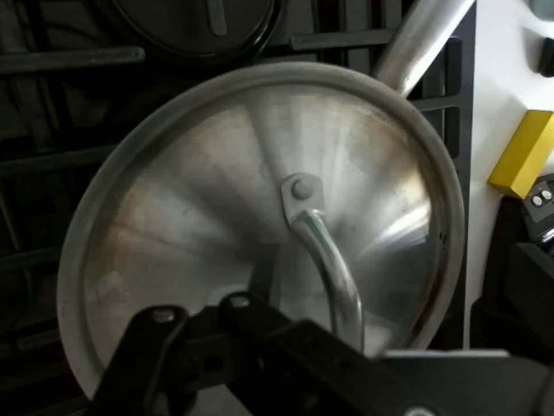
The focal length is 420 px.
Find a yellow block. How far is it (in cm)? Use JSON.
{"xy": [525, 156], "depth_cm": 39.4}
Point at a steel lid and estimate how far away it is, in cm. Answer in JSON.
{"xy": [191, 196], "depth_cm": 16.8}
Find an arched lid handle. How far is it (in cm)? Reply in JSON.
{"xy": [341, 283], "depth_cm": 15.9}
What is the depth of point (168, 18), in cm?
25.7
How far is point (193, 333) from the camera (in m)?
0.111
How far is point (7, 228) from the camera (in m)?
0.242
